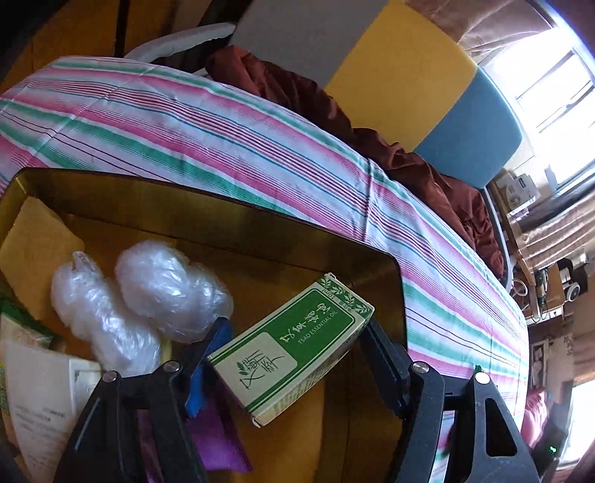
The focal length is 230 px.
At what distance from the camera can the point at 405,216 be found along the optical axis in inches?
9.92

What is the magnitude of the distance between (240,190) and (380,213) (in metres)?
0.156

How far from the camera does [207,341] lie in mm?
88

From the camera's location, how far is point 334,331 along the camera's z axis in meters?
0.090

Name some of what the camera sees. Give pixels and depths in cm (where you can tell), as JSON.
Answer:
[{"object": "white carton", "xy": [40, 394]}, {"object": "dark box", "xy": [231, 230], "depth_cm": 12.6}]

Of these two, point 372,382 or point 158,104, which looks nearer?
point 372,382

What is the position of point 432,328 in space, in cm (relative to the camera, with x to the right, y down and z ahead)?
(14.8, 7.4, 20.7)

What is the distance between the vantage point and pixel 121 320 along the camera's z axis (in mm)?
79

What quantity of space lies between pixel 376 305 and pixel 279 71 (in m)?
0.393

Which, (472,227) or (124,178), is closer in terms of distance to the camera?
(124,178)

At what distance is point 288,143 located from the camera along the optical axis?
0.704 feet

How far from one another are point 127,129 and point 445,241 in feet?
1.377

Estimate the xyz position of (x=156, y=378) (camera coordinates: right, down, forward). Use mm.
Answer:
(-49, 42, 61)

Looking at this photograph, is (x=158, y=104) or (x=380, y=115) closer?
(x=158, y=104)

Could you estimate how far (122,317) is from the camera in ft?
0.264

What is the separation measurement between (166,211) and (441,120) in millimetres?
839

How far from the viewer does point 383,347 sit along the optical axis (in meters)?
0.084

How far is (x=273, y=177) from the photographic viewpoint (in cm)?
18.8
